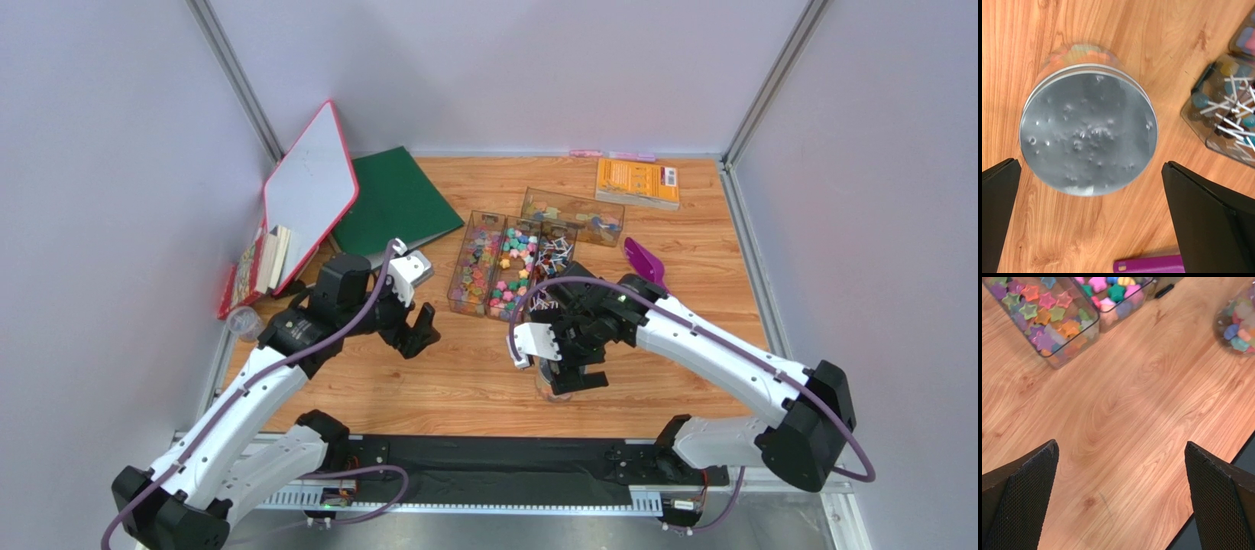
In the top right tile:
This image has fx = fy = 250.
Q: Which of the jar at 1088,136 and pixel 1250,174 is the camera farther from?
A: pixel 1250,174
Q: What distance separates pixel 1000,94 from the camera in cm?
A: 22.6 cm
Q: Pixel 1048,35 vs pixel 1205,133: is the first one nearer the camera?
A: yep
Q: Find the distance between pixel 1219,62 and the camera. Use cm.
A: 24.4 cm
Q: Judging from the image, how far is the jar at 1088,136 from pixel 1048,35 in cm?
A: 11.8 cm
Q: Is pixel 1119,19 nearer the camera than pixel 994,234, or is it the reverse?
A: pixel 994,234
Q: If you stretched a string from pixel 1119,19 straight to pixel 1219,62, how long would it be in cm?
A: 10.5 cm
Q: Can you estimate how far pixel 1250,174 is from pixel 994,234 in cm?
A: 32.5 cm
